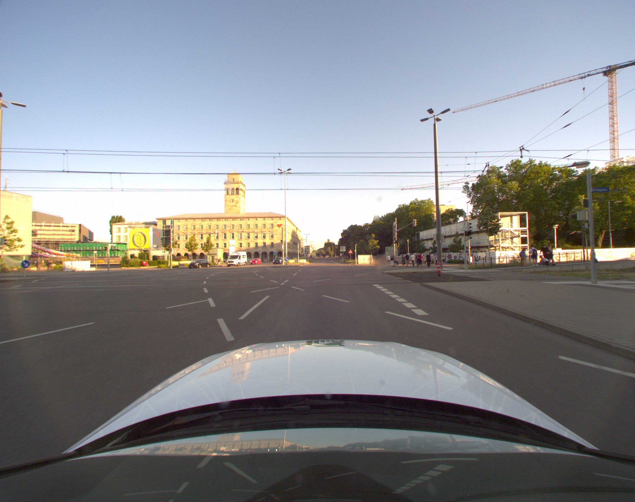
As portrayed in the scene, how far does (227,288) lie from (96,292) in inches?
222

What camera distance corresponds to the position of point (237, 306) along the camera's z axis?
275 inches

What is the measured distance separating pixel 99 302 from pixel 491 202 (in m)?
63.9

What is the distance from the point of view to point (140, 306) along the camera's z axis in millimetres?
7161

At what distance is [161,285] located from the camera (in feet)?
40.5

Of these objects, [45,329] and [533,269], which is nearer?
[45,329]

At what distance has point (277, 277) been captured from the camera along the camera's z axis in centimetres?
1642

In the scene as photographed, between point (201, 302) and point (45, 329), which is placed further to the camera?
point (201, 302)

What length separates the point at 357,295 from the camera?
27.0 ft

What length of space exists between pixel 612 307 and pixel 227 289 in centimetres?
1185

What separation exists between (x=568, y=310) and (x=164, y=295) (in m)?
12.0

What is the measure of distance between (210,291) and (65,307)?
415cm

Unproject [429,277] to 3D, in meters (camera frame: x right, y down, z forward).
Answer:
(6.15, 1.59, 13.60)

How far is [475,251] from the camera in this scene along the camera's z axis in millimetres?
47885

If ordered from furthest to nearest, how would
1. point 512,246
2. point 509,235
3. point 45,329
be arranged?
point 509,235 > point 512,246 > point 45,329

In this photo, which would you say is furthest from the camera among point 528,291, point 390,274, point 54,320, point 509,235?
point 509,235

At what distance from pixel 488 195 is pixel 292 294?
6340cm

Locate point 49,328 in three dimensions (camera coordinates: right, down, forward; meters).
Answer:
(-5.80, 1.65, 5.07)

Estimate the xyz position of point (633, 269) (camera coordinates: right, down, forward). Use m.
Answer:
(22.52, 1.44, 17.17)

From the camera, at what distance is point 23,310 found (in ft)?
22.5

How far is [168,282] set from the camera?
14.0 m

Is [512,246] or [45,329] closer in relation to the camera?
[45,329]

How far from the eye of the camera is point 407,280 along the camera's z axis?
1255 centimetres
